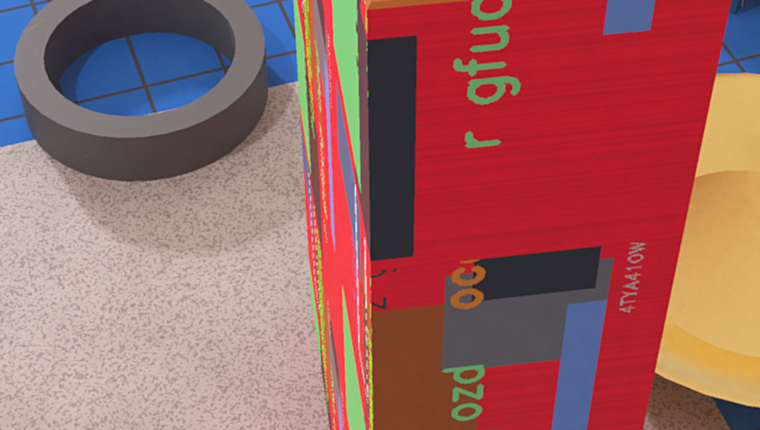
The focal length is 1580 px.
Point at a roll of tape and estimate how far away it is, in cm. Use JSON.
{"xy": [150, 135], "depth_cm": 59.5}
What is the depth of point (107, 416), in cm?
53.8
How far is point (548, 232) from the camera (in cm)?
29.0
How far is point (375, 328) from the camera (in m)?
0.304
